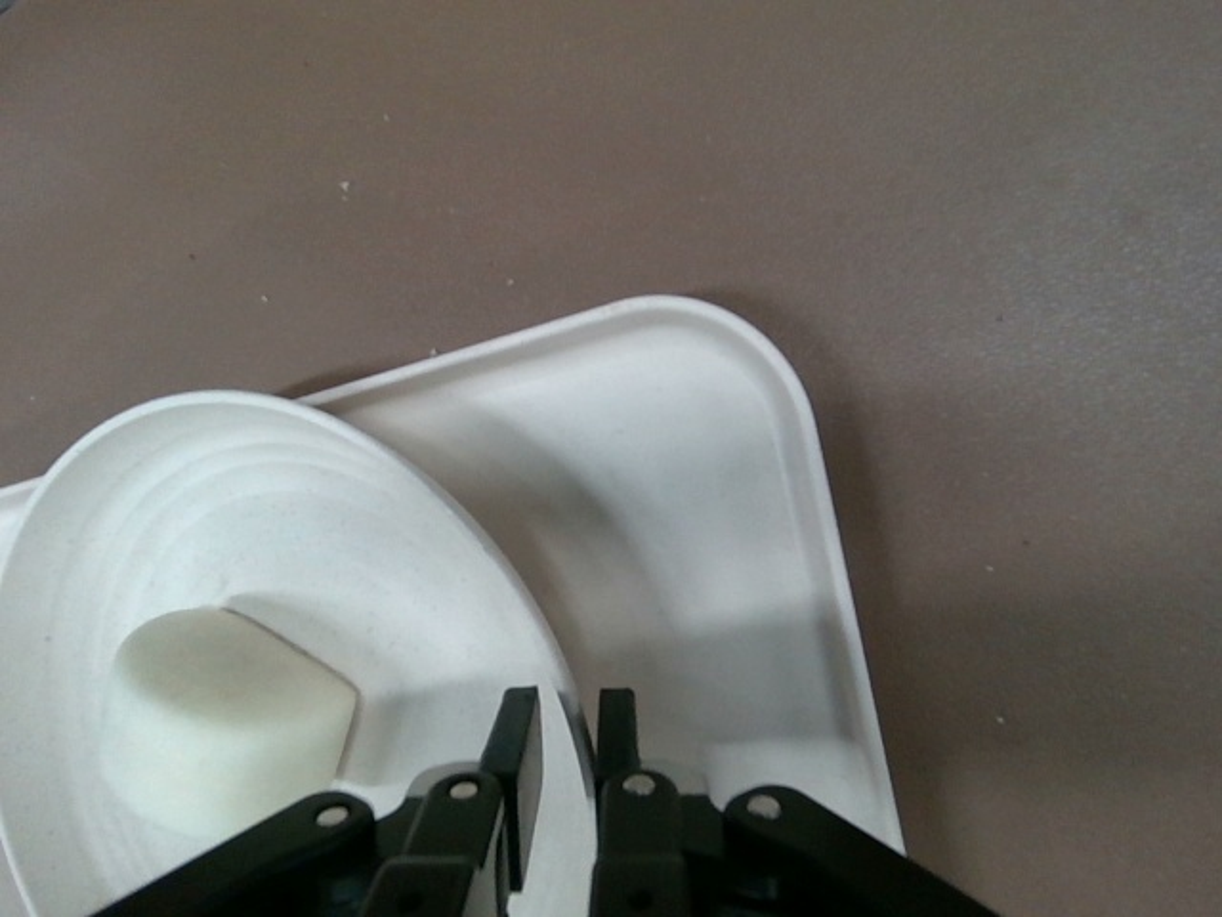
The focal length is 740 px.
(1) Does the left half of the photo contain more or less of the bun than the right half?
Solution: More.
(2) Does the left side of the frame lie nearer to the bun than the right side does?
Solution: Yes.
